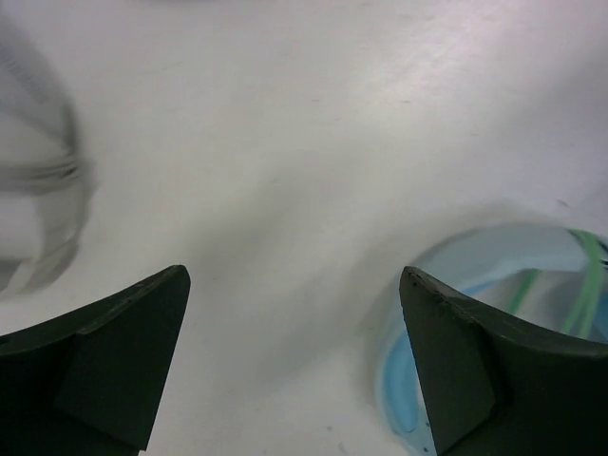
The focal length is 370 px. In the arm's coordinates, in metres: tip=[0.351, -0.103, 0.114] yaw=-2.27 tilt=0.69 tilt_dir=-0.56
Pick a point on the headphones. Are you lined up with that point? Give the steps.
Headphones: at (494, 271)
Spot straight below the gripper: (318, 223)
Offset right in the picture ≈ 0.112 m
Offset up in the picture ≈ -0.025 m
Picture right, in the arm's axes = (cos(yaw), sin(yaw)) = (cos(-2.27), sin(-2.27)) = (-0.644, -0.765)
Picture up, in the arm's axes = (-sin(yaw), cos(yaw)) = (0.765, -0.644)
Move = offset right × picture right + offset up × picture up = 0.112 × (-0.644, -0.765) + (-0.025) × (0.765, -0.644) = (-0.091, -0.070) m
Goal = tip + move = (0.351, -0.103) + (-0.091, -0.070) = (0.260, -0.173) m
Length of the move = √((-0.091)² + (-0.070)²) = 0.115 m
Lined up (within 0.02 m)? 0.115 ≥ 0.02, so no
